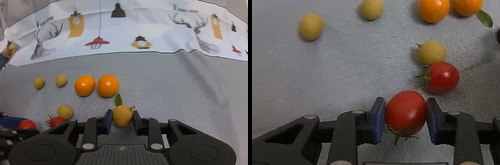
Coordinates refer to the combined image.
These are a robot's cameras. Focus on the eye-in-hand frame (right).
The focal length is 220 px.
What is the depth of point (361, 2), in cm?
25.9
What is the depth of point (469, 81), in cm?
21.4
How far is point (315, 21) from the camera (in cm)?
22.3
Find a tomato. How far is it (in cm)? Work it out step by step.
Location: (406, 112)
Endpoints: (398, 92), (413, 135)
Span in the image = √((413 - 398)² + (135 - 92)²) = 46 px
True span ≈ 2.9 cm
Depth = focal length · true span / span in the image = 220 · 2.9 / 46 = 13.9 cm
